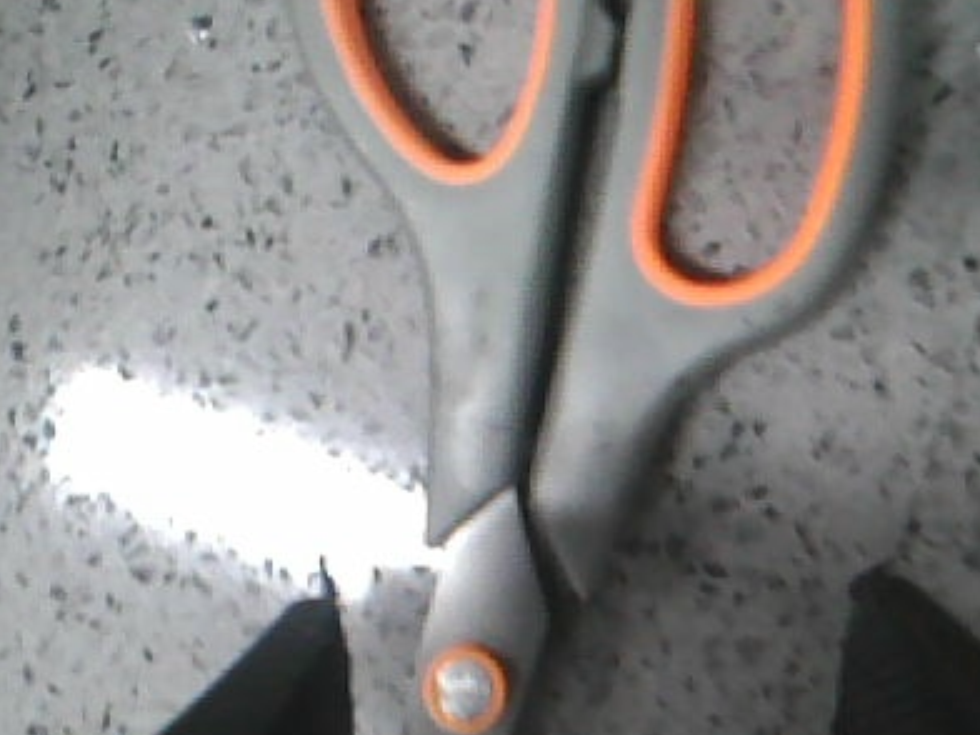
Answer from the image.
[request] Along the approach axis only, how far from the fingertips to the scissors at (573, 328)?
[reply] 44 millimetres.
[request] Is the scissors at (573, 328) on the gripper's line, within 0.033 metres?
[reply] Yep.
